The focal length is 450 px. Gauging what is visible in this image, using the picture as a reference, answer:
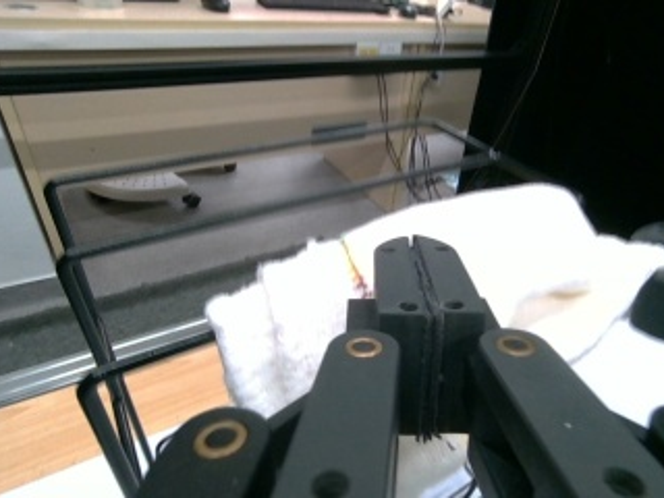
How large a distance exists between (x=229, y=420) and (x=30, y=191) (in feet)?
4.46

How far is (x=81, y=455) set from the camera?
1.225 ft

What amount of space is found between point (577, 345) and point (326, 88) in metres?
1.42

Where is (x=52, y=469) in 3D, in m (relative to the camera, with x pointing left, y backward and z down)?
(0.216, -0.362, 0.172)

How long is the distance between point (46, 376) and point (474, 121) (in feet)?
4.58

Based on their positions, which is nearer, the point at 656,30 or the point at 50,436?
the point at 50,436

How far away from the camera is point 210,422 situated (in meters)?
0.06

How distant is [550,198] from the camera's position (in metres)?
0.15

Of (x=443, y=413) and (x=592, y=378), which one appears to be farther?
(x=592, y=378)

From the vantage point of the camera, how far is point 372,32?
4.507 feet

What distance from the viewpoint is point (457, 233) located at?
13.0 cm

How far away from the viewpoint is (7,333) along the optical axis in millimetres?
1221

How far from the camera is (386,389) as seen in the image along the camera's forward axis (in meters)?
0.06

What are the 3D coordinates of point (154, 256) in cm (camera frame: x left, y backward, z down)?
(58.3, -152.7, 2.4)

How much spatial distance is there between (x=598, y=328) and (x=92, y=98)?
1.29 m

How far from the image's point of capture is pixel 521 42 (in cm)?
128.7

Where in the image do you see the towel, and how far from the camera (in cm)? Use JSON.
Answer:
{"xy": [505, 250], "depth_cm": 13.1}

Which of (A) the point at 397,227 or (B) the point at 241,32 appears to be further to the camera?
(B) the point at 241,32
